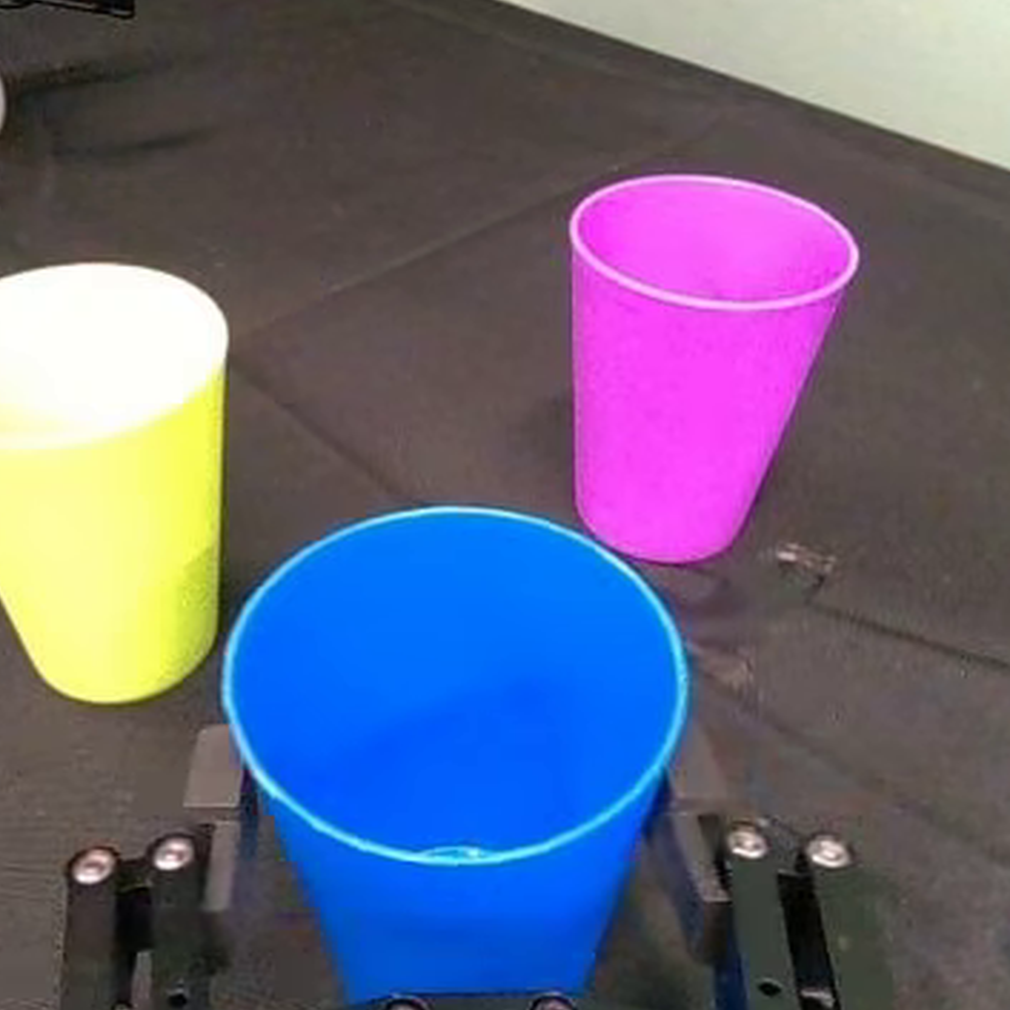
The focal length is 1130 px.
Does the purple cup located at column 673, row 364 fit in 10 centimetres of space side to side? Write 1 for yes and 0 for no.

1

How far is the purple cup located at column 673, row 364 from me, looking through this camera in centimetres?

About 24.4 centimetres.

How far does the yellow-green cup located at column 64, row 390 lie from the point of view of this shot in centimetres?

About 24.6 centimetres.

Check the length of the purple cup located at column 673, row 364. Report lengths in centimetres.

About 9.5 centimetres.

